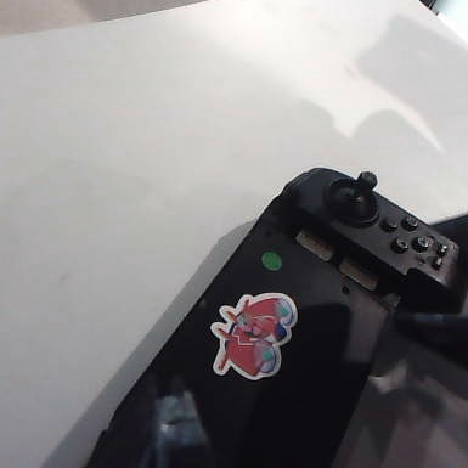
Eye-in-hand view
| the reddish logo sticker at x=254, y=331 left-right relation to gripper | right |
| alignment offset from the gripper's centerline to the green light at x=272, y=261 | 0.04 m to the right and 0.09 m down |
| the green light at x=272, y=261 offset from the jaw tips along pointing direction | 0.15 m |
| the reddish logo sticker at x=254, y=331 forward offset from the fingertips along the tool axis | 0.12 m |
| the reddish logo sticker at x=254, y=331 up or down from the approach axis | down |
